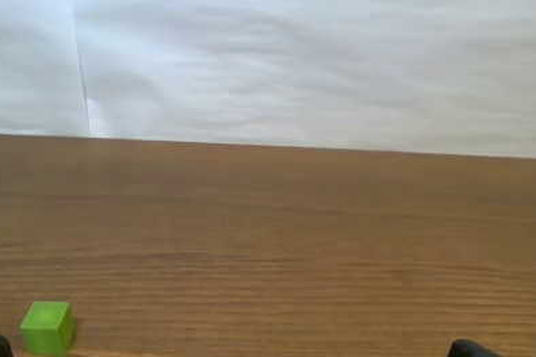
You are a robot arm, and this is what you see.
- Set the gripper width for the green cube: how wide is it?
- About 3.6 centimeters.
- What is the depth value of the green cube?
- About 29.8 centimeters.
